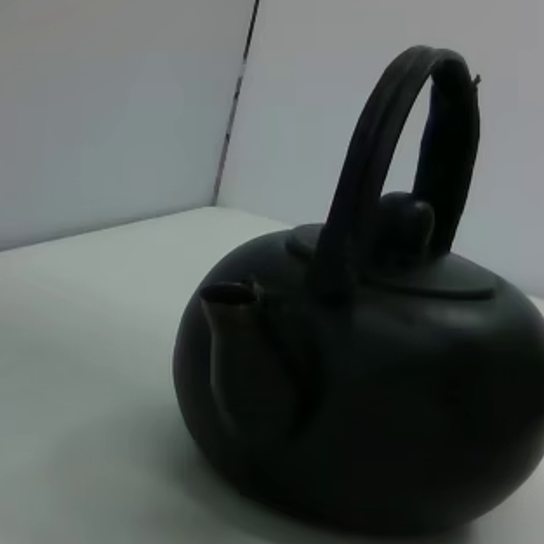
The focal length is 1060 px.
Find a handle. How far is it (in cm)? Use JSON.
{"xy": [367, 155], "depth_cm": 31.8}
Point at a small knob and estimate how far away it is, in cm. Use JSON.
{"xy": [407, 216], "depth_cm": 35.1}
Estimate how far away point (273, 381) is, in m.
0.32
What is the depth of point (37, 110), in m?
0.59
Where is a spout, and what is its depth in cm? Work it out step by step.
Location: (240, 351)
Opposite edges: (210, 375), (276, 353)
Apparent span = sqrt((276 - 210)^2 + (375 - 353)^2) = 70 px
Real span ≈ 2.0 cm
Depth = focal length * real span / apparent span = 1060 * 2.0 / 70 = 30.3 cm
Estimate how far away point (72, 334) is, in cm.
49.9
